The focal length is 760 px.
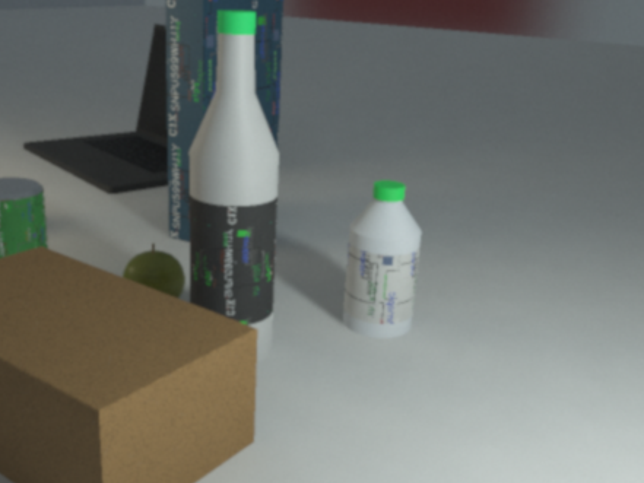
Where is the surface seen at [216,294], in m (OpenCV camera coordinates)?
(-0.091, 0.045, 0.653)

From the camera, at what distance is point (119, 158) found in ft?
4.31

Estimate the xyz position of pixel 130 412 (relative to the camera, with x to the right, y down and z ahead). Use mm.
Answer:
(-114, 102, 449)

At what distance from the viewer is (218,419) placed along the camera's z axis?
0.53m

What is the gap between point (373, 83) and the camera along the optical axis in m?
2.44

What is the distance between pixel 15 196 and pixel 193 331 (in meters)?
0.34

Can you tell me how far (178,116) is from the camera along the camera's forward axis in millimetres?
924

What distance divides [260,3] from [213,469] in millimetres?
635

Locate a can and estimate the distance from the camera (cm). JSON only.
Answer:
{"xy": [6, 218], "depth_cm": 75.8}

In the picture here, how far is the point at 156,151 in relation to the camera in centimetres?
137.5

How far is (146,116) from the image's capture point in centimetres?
150.0

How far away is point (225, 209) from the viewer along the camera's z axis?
627 millimetres

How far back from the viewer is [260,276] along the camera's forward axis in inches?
25.95

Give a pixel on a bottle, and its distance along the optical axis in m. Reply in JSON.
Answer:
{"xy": [234, 191], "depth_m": 0.622}

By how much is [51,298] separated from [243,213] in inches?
6.50

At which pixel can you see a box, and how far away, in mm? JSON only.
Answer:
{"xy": [73, 381], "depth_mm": 455}
